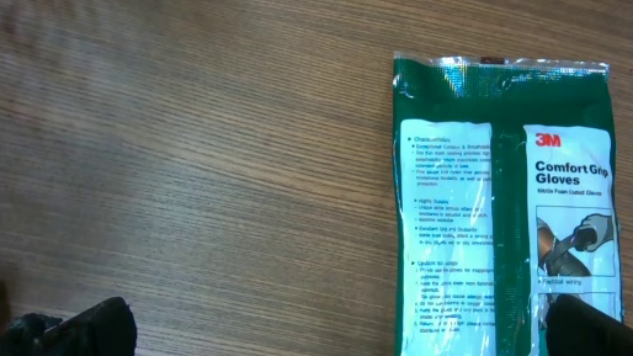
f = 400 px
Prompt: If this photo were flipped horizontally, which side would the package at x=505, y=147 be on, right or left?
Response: left

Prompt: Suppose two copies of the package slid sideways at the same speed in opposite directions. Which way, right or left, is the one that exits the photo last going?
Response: left

